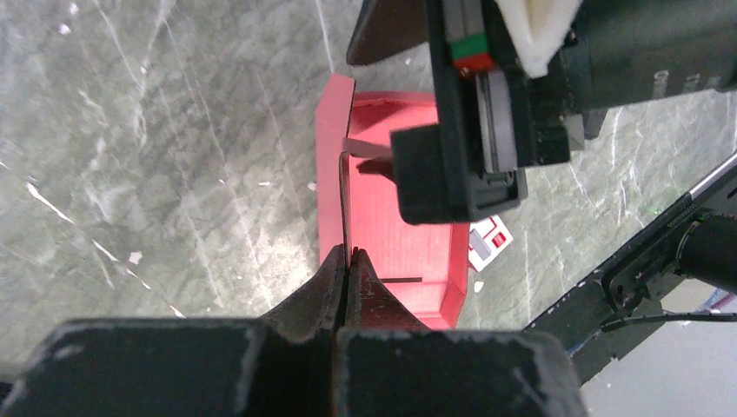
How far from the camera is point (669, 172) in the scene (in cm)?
33.5

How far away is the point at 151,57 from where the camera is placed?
0.193 m

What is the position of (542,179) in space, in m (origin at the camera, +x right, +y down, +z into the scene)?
(0.137, -0.025, 0.293)

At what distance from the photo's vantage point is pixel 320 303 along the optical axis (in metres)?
0.089

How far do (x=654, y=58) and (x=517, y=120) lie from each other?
1.43 inches

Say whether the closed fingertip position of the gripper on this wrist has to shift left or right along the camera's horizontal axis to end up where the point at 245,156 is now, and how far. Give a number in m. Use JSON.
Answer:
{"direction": "left", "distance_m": 0.066}

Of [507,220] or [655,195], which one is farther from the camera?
[655,195]

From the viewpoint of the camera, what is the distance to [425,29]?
0.538 feet

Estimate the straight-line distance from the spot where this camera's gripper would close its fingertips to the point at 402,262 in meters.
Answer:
0.126

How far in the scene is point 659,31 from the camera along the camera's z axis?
8.0cm

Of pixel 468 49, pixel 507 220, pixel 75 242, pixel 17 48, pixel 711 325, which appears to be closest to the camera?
pixel 468 49

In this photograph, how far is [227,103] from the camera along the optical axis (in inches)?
8.28

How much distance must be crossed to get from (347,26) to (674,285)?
0.396 m

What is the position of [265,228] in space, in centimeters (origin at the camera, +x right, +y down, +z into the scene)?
(-6.5, 1.1, 23.8)

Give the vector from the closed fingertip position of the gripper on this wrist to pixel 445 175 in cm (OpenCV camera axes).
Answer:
(2.3, -2.5, -6.7)

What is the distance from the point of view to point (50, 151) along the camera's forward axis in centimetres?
19.2

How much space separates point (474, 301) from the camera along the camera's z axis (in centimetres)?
30.9

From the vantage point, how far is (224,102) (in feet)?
0.688

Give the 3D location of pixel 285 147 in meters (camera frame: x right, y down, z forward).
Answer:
(-0.050, -0.038, 0.227)

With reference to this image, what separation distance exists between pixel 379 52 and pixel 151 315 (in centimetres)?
20.6

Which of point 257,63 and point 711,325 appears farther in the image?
point 711,325

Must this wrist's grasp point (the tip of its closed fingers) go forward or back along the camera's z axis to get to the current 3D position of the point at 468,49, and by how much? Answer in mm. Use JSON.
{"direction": "back", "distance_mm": 73}

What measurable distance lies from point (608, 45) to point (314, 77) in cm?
16.5

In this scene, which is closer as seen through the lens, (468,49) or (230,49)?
(468,49)

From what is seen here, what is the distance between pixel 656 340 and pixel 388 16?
45.0 cm

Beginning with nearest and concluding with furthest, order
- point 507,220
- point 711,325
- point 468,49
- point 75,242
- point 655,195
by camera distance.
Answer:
1. point 468,49
2. point 75,242
3. point 507,220
4. point 655,195
5. point 711,325

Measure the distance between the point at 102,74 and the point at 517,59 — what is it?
0.666 feet
